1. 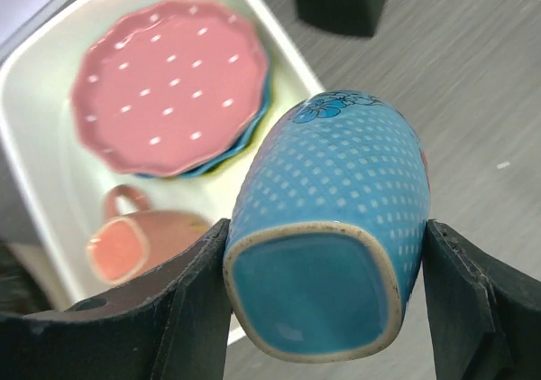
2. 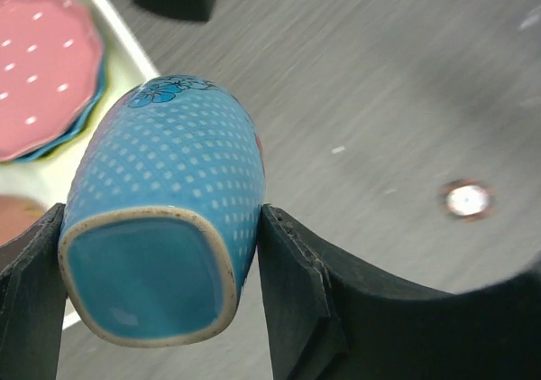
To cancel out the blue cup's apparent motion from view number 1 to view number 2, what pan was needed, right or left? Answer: left
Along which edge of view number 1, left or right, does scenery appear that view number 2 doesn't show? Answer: left
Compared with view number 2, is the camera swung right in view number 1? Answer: no
